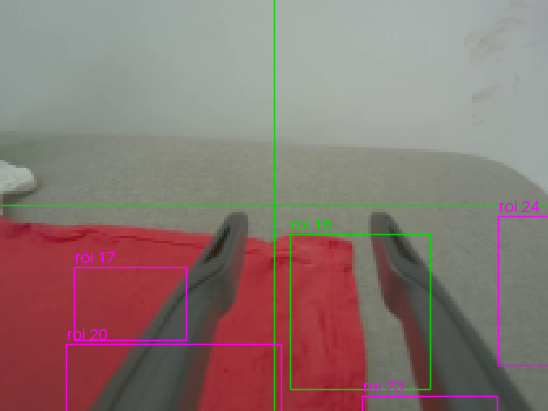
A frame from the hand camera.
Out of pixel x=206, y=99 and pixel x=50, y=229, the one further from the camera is pixel x=206, y=99.
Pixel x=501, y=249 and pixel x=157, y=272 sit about 27 centimeters from each other.
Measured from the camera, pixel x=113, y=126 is 61 centimeters away.
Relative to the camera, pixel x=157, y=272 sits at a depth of 22 centimeters.
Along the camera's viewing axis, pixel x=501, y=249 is 24 centimeters out.
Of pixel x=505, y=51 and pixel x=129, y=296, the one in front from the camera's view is pixel x=129, y=296.
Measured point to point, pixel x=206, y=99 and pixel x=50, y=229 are 37 centimeters apart.
